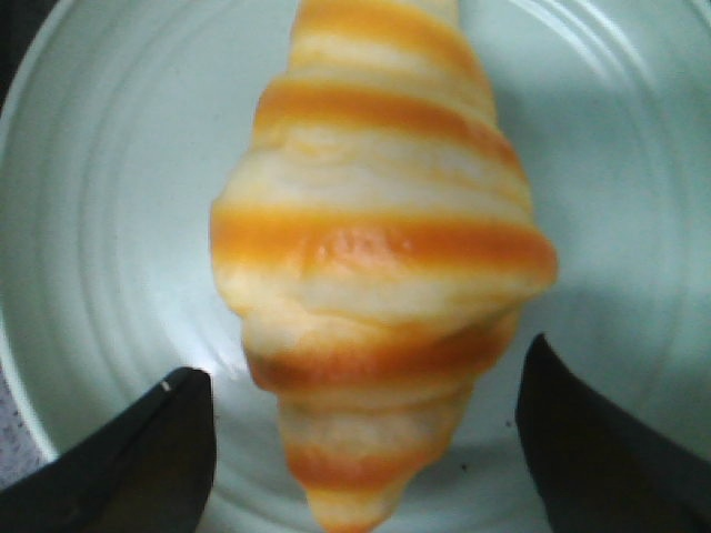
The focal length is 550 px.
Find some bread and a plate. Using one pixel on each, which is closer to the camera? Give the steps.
Bread: pixel (381, 254), depth ≈ 10.1 cm
Plate: pixel (127, 119), depth ≈ 15.5 cm
Depths: 10.1 < 15.5
Closer to the camera: bread
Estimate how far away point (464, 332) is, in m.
0.109
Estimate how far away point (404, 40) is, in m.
0.119
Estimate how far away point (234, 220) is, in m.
0.111
